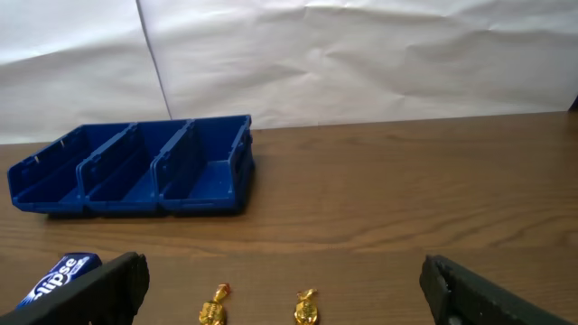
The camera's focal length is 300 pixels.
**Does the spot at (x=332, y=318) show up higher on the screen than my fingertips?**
no

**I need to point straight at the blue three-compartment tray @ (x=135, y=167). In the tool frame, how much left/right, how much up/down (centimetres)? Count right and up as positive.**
(-24.9, -15.3)

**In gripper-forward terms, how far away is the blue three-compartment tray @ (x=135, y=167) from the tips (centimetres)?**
33.5

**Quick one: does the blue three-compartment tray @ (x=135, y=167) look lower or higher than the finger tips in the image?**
higher

